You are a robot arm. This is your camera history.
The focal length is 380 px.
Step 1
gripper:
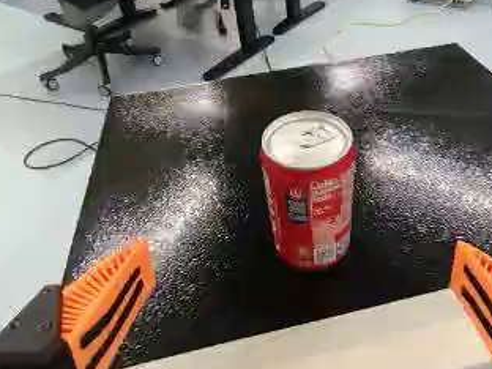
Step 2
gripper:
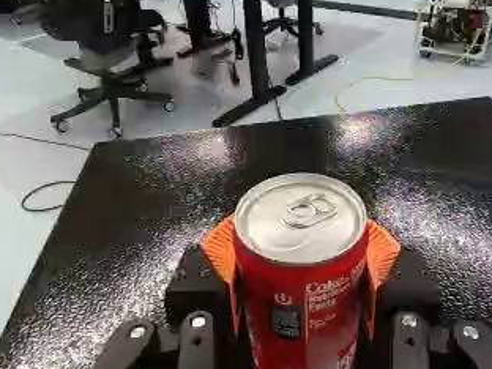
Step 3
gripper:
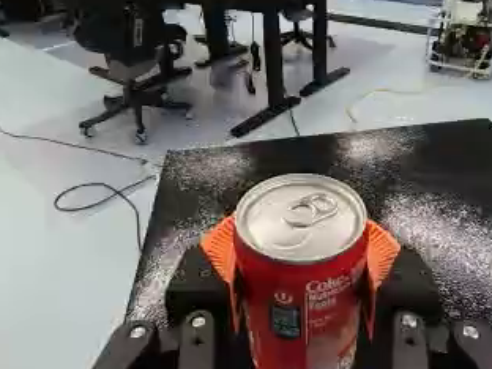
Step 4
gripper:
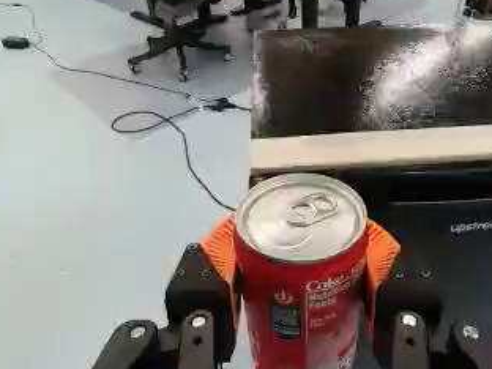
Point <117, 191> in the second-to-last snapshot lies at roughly 1.85 metres from the camera.
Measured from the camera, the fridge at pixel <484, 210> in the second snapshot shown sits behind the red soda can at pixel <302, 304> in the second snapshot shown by 0.14 metres.
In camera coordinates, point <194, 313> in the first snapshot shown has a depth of 0.28 metres.
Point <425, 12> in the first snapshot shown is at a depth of 2.47 metres.
